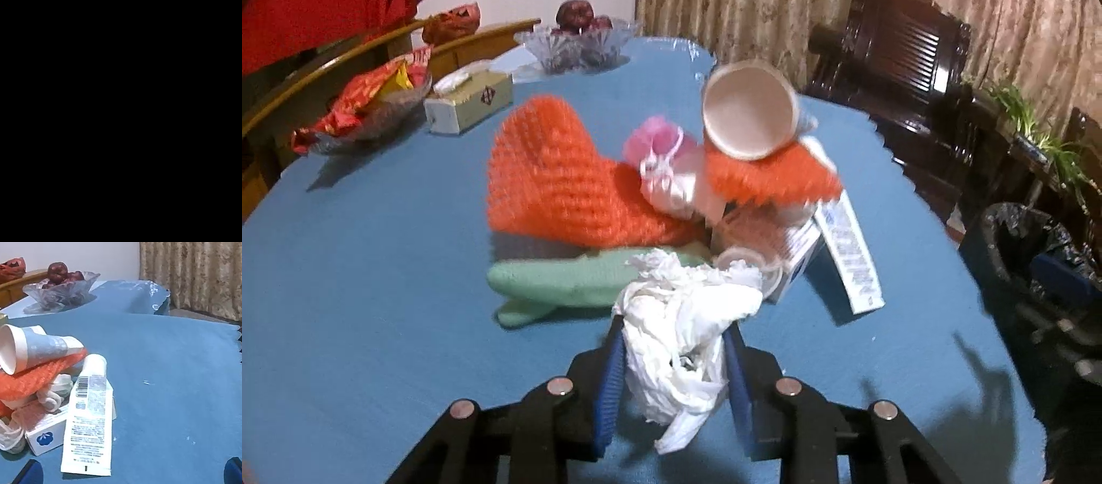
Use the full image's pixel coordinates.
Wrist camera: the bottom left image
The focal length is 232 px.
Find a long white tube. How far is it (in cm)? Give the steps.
Position in the image: (90, 424)
Opposite edges: (68, 413), (112, 416)
Apparent span = √((112 - 68)² + (416 - 413)²) = 44 px
Real span ≈ 4.6 cm
Distance = focal length × real span / apparent span = 232 × 4.6 / 44 = 24.3 cm
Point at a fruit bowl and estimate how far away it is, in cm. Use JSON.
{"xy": [60, 291], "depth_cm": 61.2}
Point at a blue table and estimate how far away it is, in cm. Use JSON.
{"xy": [171, 372], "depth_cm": 33.9}
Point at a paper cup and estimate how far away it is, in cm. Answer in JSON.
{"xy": [28, 353], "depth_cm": 20.1}
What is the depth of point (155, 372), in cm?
33.9
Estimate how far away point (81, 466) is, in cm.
19.9
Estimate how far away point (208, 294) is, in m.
2.033
